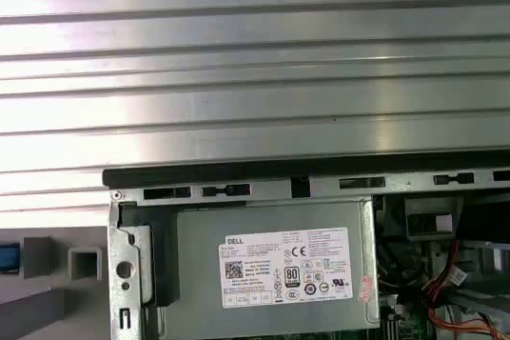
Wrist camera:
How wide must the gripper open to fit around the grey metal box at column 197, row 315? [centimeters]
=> approximately 7.6 centimeters
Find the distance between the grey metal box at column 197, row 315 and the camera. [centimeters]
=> approximately 22.0 centimeters
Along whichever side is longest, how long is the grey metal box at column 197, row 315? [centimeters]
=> approximately 11.6 centimeters
